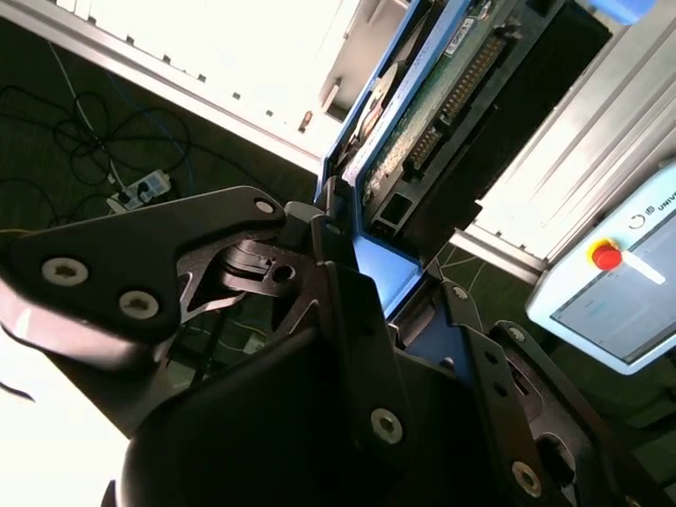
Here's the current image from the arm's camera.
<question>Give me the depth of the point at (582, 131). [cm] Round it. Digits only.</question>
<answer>46</answer>
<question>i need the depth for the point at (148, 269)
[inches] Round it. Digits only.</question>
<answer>3</answer>
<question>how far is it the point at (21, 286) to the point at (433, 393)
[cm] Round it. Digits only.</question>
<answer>8</answer>
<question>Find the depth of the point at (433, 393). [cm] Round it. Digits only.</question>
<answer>9</answer>
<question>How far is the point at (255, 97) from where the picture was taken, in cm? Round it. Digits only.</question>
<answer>46</answer>
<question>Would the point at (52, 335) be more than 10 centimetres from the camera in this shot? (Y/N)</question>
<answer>N.</answer>
